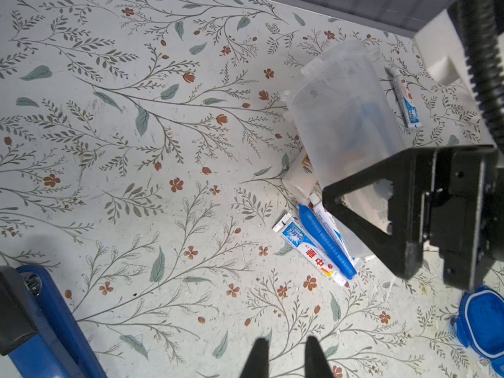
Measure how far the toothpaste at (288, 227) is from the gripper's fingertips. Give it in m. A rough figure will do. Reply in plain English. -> The straight-line distance between the gripper tips and the toothpaste at (288, 227) is 0.24 m.
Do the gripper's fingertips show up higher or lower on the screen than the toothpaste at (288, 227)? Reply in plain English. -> In the picture, the gripper's fingertips appear lower than the toothpaste at (288, 227).
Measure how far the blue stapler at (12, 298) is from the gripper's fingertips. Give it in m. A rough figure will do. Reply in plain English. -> The straight-line distance between the gripper tips and the blue stapler at (12, 298) is 0.24 m.
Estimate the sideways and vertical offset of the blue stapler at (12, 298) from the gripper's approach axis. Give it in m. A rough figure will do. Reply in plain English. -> To line the gripper up with the blue stapler at (12, 298) in its own frame, it should move 0.21 m to the left and 0.07 m down.
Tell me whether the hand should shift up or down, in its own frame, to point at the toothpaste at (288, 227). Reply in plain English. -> In the tool frame, pointing straight at the toothpaste at (288, 227) requires the gripper to move down.
